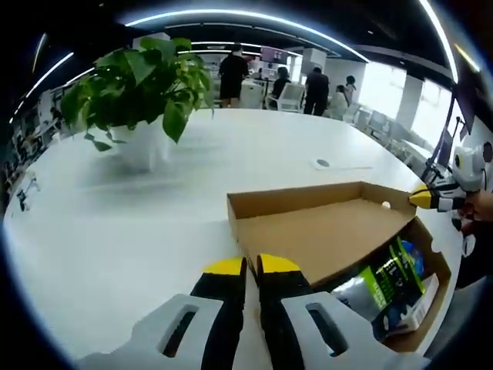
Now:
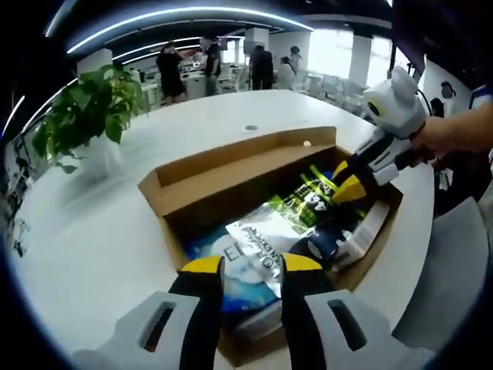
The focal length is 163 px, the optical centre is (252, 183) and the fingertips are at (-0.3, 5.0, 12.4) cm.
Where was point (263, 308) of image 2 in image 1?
out of view
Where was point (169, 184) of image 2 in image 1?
[246, 217]
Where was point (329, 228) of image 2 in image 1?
[399, 303]
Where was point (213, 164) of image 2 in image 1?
[296, 206]
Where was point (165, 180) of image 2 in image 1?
[241, 210]
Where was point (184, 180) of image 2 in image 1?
[264, 217]
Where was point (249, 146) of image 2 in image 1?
[331, 193]
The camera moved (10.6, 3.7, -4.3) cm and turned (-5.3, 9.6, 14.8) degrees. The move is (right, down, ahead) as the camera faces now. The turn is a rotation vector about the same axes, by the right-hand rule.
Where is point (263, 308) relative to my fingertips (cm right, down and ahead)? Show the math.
In image 1: out of view, so can't triangulate
Estimated depth: about 13.3 cm
Right of the camera: about 1.1 cm
Down from the camera: about 13.0 cm
From the fingertips = (right, down, depth) - fingertips = (1.1, 13.0, 13.3) - (-0.3, 5.0, 12.4) = (1.4, 8.0, 0.9) cm
Would closing now pinch that exact spot? no
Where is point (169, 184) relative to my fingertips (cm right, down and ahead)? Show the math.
In image 1: (246, 217)
Lens distortion: too large to triangulate
Estimated depth: about 27.7 cm
Right of the camera: about -15.7 cm
Down from the camera: about 0.2 cm
From the fingertips = (right, down, depth) - fingertips = (-15.7, 0.2, 27.7) - (-0.3, 5.0, 12.4) = (-15.4, -4.8, 15.3) cm
Would closing now pinch that exact spot? no
